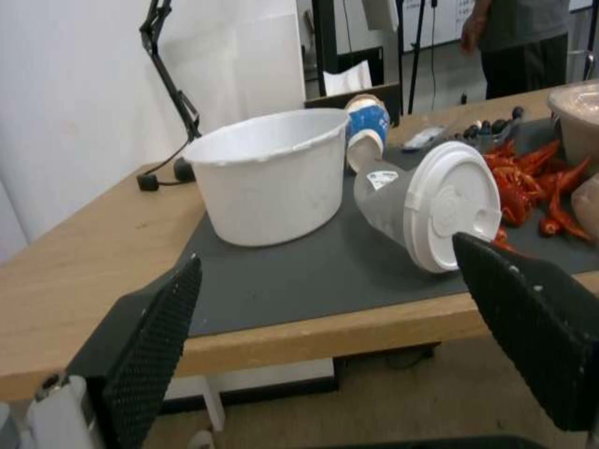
Is the point at [508, 77] or the point at [250, 216] the nearer one?

the point at [250, 216]

how far apart the point at [307, 118] and the point at [315, 129]

0.8 in

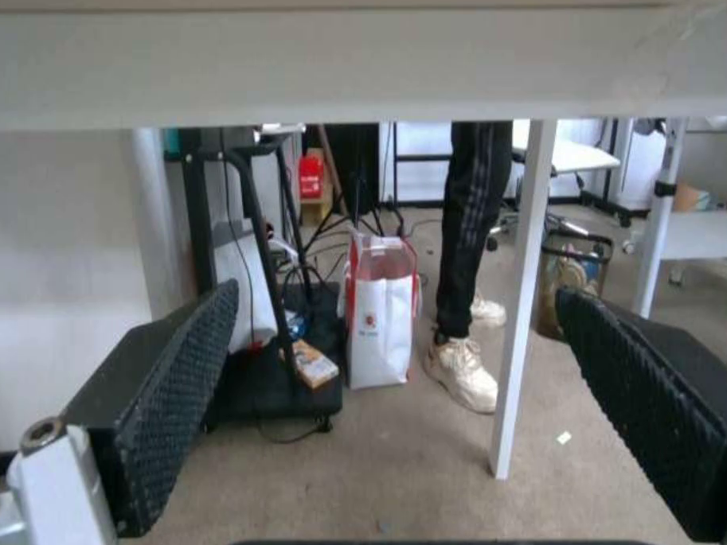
Is the point at [117, 508] or the point at [323, 450] the nearer one?

the point at [117, 508]

how far apart the point at [117, 508] and the point at [323, 450]

39.2 in

